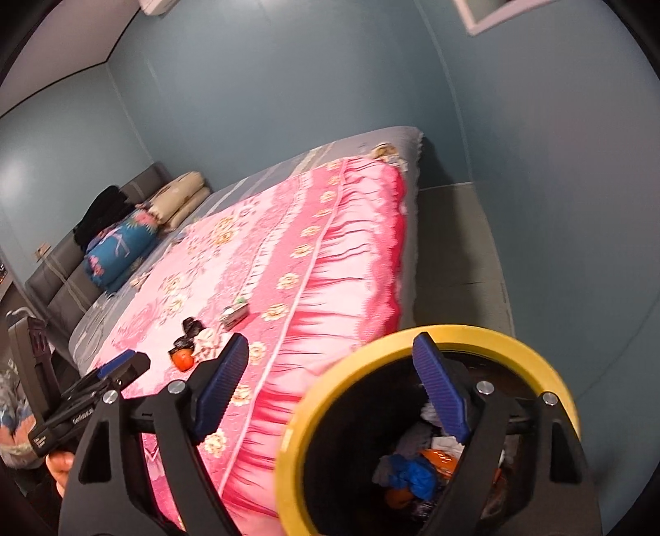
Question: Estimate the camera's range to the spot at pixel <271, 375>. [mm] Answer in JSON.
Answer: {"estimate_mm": 360}

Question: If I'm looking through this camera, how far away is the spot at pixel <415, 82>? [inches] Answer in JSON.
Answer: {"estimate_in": 44.1}

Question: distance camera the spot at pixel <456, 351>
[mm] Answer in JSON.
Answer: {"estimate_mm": 226}

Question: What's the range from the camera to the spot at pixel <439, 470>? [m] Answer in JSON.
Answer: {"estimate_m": 0.261}

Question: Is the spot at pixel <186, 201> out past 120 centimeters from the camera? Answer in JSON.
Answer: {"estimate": true}

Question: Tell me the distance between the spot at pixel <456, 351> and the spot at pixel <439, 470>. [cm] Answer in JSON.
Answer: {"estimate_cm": 22.3}

